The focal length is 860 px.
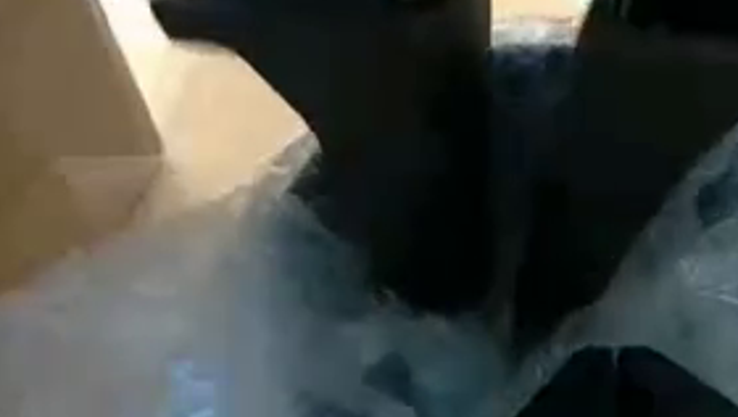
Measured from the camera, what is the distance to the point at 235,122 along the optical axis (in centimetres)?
28.1

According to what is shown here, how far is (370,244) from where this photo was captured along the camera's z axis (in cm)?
13.3

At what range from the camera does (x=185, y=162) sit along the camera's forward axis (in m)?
0.273

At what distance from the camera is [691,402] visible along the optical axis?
81mm

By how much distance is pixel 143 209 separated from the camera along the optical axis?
263mm

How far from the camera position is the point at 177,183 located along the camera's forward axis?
0.880 feet

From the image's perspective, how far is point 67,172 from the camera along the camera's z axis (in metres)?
0.230

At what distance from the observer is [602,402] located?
8.4 cm

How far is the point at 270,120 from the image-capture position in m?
0.281

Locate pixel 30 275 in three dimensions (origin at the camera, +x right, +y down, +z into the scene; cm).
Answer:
(-8.0, 1.7, 22.6)
